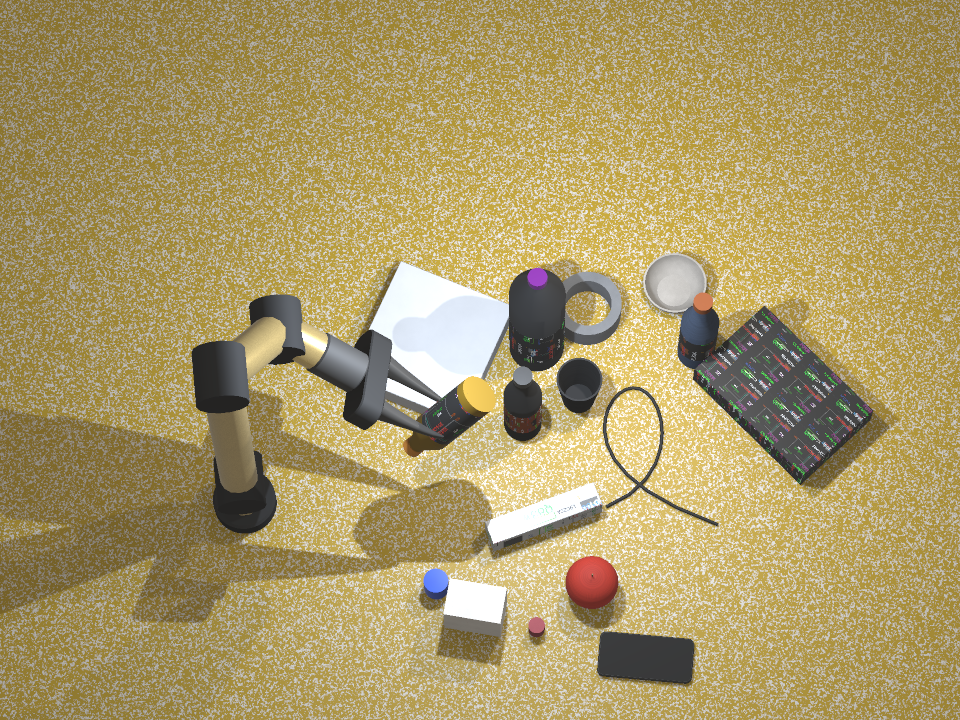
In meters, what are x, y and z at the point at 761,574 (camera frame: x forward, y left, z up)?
(5.189, -0.441, -0.336)

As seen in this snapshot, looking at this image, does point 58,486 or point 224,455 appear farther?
point 58,486

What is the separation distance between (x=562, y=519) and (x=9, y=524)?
2.864ft

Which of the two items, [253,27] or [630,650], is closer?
[630,650]

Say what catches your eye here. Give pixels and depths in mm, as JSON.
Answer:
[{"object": "box", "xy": [782, 394], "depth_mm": 5234}, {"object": "cylinder", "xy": [436, 583], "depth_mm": 5148}]

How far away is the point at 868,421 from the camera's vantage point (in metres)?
5.266

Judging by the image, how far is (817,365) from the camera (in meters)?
5.249

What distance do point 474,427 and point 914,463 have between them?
0.699 m

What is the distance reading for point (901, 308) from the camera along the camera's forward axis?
5333mm

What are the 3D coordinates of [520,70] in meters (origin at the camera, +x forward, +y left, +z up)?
(5.479, -0.067, 0.478)

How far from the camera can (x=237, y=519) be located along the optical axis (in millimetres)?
5193

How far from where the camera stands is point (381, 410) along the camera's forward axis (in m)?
4.844

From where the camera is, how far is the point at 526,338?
16.950ft

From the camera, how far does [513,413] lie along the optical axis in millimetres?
5148

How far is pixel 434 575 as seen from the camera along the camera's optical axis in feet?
16.905

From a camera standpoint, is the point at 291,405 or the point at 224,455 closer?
the point at 224,455

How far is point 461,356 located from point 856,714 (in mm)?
837

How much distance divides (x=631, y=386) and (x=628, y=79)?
537 mm
